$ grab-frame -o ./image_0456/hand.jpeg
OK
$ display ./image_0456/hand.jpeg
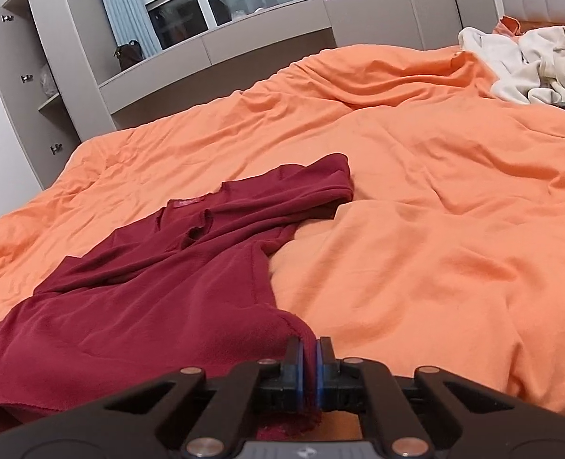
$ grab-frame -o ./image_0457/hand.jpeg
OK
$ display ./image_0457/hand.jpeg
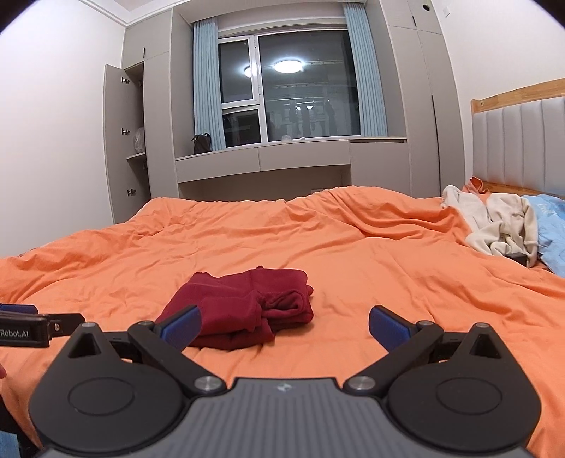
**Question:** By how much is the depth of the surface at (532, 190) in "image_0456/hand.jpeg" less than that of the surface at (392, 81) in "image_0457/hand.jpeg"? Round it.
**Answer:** 144 cm

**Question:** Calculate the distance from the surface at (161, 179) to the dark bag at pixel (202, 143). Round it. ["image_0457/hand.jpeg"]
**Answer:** around 47 cm

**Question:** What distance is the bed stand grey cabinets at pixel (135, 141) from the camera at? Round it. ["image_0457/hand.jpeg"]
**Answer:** around 206 cm

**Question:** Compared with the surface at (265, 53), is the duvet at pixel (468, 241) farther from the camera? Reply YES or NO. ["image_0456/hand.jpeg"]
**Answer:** NO

